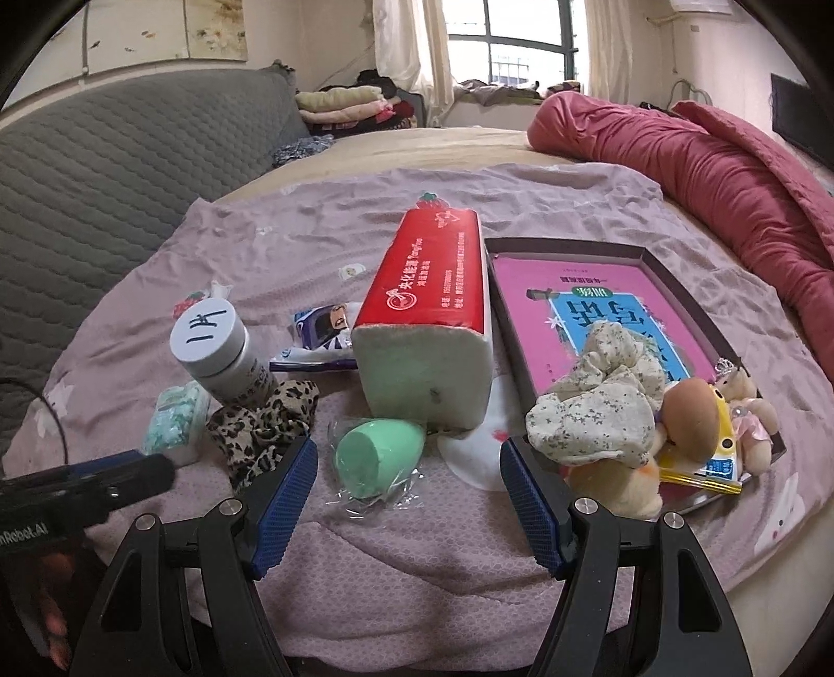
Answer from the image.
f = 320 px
width of the green egg-shaped toy in scene	3.8 centimeters
